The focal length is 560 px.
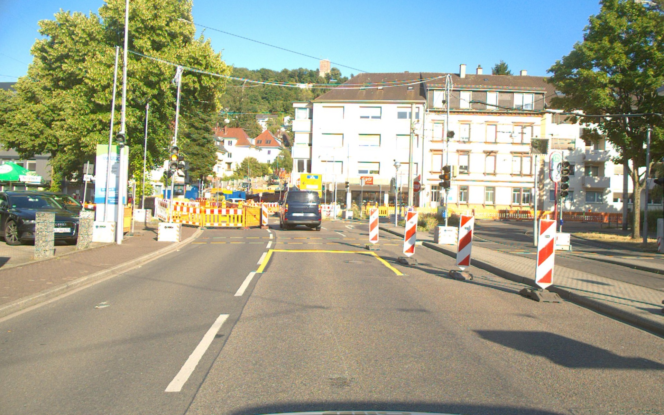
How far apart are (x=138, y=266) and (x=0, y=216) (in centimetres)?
328

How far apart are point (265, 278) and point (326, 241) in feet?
33.2

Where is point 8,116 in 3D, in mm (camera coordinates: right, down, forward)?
(-27744, -7052, 47057)

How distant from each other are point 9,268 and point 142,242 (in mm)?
7300

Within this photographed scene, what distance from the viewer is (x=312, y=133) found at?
64365mm

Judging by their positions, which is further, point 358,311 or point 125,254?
point 125,254

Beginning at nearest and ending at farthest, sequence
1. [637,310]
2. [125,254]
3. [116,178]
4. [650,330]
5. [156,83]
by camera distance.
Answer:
[650,330]
[637,310]
[125,254]
[116,178]
[156,83]

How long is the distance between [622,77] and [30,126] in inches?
1739

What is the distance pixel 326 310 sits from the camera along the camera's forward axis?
786cm

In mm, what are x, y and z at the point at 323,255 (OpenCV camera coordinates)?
(-388, 1372, 15695)

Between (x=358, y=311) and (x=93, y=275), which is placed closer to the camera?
(x=358, y=311)

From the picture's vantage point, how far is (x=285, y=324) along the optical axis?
22.9ft

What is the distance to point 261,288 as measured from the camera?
9.76 metres

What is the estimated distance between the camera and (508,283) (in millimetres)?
11104

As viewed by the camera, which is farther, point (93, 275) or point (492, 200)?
point (492, 200)

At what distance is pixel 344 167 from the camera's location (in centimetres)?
6328

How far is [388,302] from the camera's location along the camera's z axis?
8523mm

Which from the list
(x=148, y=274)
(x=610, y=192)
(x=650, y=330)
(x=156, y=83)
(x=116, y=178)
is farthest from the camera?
(x=610, y=192)

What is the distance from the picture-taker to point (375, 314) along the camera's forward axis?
7.64m

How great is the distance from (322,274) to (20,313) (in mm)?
5576

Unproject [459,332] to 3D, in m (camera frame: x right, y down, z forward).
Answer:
(1.46, 1.46, 6.68)

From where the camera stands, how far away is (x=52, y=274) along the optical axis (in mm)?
10752

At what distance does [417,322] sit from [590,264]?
35.6ft
